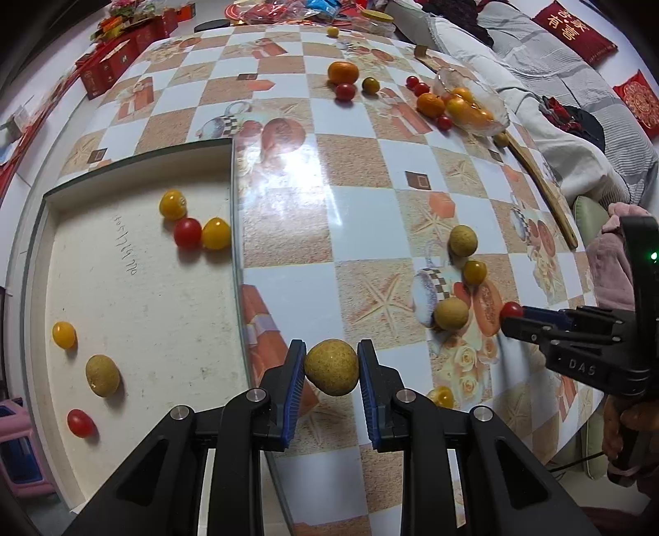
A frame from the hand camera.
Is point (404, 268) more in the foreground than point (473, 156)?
yes
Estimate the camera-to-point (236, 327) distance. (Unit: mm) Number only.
153
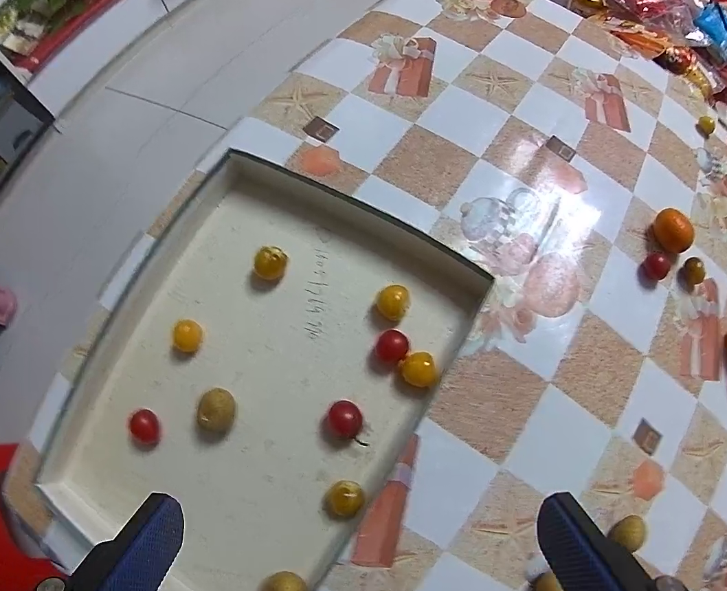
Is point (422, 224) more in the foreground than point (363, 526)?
no
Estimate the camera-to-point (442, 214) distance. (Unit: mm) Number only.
307
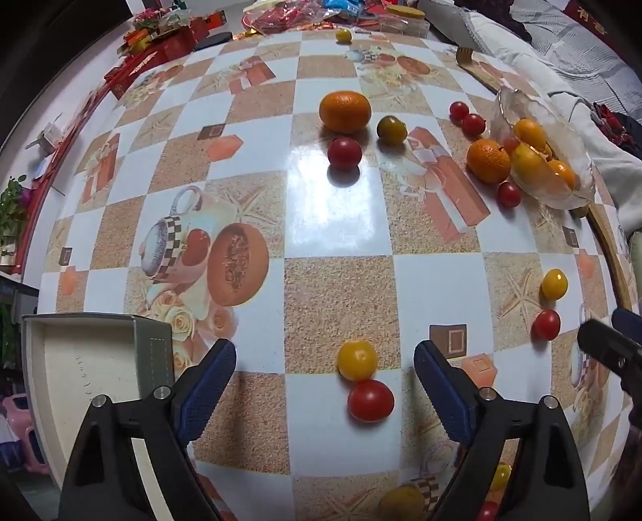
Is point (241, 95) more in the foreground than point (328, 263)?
no
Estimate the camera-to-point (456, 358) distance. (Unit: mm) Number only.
123
